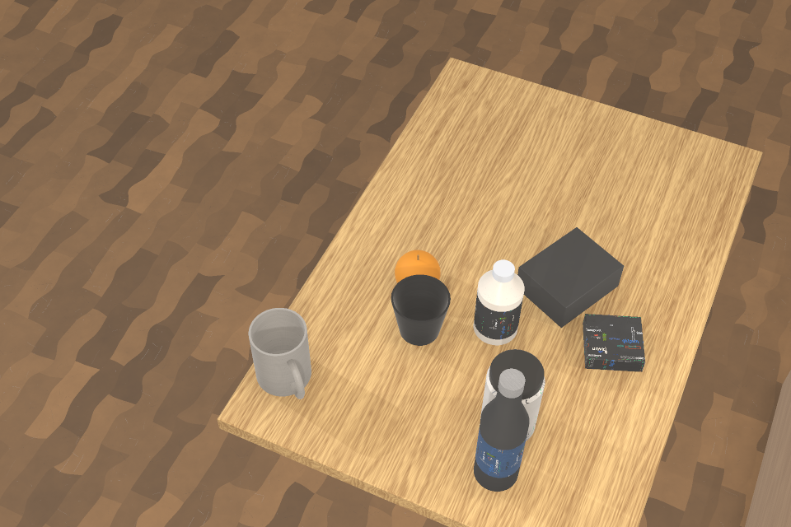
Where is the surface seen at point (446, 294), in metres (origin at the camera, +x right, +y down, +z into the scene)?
(0.072, 0.044, 1.474)

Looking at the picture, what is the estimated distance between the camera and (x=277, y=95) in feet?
8.972

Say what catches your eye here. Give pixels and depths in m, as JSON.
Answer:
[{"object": "bottle", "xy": [498, 304], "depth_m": 1.429}]

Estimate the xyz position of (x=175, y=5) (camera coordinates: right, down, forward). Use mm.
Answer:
(-630, -741, 2964)

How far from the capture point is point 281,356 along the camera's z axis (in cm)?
137.1

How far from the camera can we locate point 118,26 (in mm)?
2904

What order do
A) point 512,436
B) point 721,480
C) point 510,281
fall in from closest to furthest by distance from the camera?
point 512,436
point 510,281
point 721,480

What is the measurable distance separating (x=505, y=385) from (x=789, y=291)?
1382mm

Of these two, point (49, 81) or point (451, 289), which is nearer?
point (451, 289)

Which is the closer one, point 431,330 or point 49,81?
point 431,330

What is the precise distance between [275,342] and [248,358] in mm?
765

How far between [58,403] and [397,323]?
0.988m

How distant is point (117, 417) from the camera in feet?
6.993

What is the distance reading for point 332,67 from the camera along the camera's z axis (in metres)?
2.805

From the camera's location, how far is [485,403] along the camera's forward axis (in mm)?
1362

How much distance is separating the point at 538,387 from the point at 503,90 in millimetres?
711

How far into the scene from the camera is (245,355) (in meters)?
2.228

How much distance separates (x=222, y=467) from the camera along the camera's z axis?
6.770 ft
